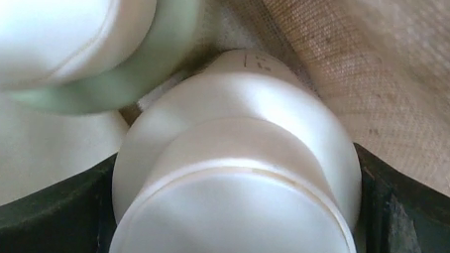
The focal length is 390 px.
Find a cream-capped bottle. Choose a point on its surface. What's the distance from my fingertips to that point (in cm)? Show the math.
Where the fingertips would meet: at (246, 148), depth: about 14.9 cm
Cream-capped bottle: at (238, 191), depth: about 7.4 cm
Ahead = object depth - fingertip depth = 7.4 - 14.9 = -7.5 cm
Right of the fingertips: about 0.3 cm
Down from the fingertips: about 0.0 cm
Straight-line distance = sqrt(ahead^2 + right^2 + down^2) = sqrt((-7.5)^2 + 0.3^2 + 0.0^2) = 7.5 cm
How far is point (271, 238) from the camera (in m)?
0.075
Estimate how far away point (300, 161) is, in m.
0.087
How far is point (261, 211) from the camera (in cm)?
7.5
